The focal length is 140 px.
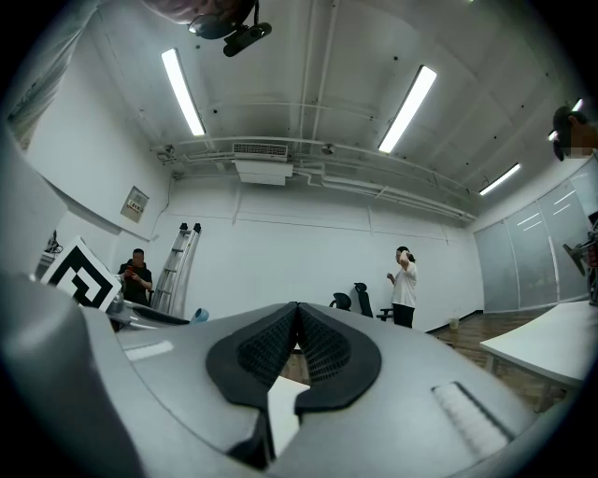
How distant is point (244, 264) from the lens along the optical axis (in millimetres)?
8029

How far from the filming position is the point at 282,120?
701.0cm

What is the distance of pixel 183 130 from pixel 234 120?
364.2cm

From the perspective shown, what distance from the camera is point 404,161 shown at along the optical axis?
662.3cm

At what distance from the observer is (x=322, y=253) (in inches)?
334.42

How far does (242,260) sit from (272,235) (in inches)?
93.35

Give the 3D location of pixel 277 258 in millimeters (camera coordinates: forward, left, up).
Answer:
(8266, 1112, -1349)

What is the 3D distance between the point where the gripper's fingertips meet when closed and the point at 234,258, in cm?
894.9

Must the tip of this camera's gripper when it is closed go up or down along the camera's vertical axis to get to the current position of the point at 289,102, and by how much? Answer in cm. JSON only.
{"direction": "up", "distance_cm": 677.6}

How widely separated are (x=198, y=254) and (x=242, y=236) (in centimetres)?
315.4

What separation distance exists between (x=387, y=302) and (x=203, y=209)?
13874 millimetres

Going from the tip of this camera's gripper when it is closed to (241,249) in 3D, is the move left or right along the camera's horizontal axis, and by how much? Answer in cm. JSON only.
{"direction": "left", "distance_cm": 336.8}

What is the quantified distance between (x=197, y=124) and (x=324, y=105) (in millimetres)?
6651

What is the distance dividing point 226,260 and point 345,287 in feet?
23.78

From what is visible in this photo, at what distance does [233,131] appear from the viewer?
294.63 inches

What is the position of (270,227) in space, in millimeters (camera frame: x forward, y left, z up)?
(8953, 1678, 508)

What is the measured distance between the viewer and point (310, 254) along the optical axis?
844.6 cm

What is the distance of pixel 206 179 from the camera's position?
10.10 meters

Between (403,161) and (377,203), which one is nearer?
(403,161)

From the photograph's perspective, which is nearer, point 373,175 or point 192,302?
point 192,302

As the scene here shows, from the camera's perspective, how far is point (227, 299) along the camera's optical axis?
285.02 inches

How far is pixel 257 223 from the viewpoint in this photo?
900.0cm

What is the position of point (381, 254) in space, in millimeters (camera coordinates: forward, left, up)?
(8635, -5650, -1278)

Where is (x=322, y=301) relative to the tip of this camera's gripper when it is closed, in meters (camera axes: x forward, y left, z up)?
(7.373, -1.459, -3.636)
